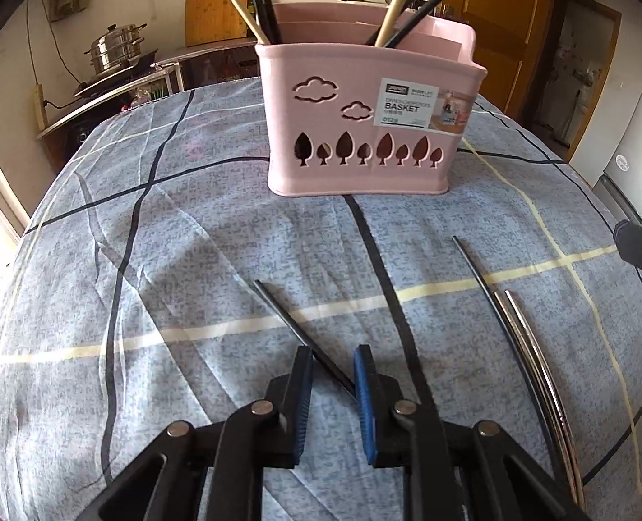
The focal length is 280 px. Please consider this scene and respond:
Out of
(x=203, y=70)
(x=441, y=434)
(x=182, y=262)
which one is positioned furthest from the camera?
(x=203, y=70)

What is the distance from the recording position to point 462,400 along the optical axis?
10.9 cm

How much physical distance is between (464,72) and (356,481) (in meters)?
0.226

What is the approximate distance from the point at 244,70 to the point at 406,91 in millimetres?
1355

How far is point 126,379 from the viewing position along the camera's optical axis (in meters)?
0.109

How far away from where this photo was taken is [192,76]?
1.003 m

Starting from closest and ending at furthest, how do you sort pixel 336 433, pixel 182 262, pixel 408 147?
pixel 336 433
pixel 182 262
pixel 408 147

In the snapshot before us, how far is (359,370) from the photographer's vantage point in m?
0.098

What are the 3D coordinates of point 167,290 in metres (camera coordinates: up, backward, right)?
(-0.016, -0.142, -0.089)

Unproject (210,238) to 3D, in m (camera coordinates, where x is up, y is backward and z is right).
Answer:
(0.015, -0.165, -0.069)

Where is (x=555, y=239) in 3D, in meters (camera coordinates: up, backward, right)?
(0.024, -0.178, 0.203)

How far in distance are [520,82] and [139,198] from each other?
1958mm

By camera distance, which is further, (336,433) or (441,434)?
(336,433)

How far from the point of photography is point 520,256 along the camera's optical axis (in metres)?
0.165

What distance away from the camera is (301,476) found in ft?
0.293

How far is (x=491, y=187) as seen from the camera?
21.4 cm

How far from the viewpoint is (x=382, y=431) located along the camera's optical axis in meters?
0.066

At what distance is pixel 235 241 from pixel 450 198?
0.163 meters

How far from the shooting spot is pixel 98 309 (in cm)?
13.2

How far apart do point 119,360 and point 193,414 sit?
55mm

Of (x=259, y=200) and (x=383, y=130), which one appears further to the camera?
(x=259, y=200)

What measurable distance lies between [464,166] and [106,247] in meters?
0.318
